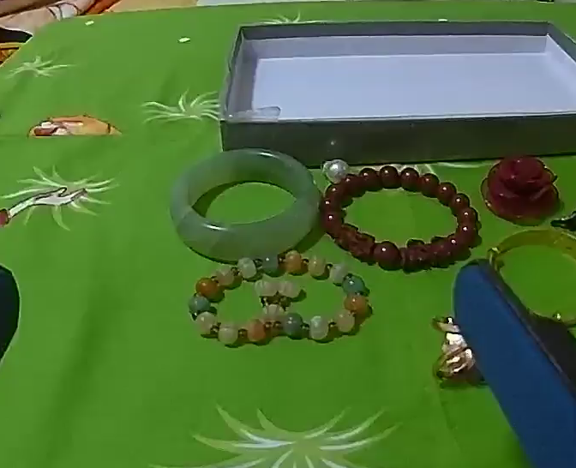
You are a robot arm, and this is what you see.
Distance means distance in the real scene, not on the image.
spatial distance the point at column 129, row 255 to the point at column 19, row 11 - 37 inches
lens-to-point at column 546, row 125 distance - 12 inches
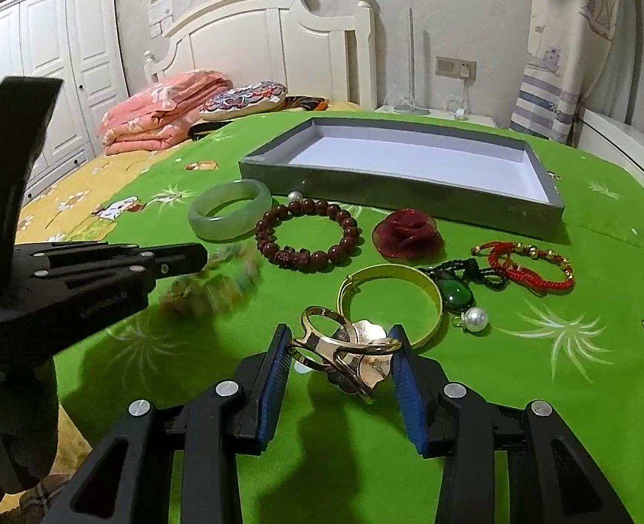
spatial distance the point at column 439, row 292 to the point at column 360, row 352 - 3 inches
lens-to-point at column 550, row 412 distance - 2 inches
